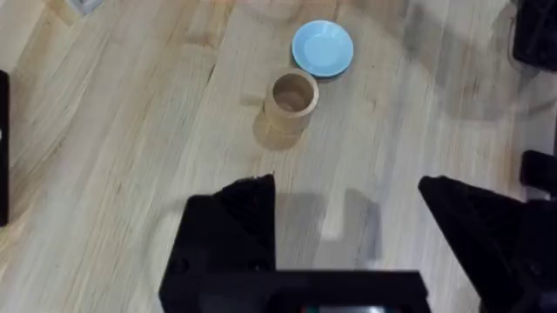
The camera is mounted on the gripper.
> Is the light-blue dish near [322, 43]'s width bigger than 190 millimetres? Return a boolean.
false
> How far are the light-blue dish near [322, 43] and the tan cylindrical container near [292, 91] from each other? I need it in millimetres.
approximately 88 millimetres
> Give me the depth of the tan cylindrical container near [292, 91]. I need it in millimetres.
approximately 376 millimetres
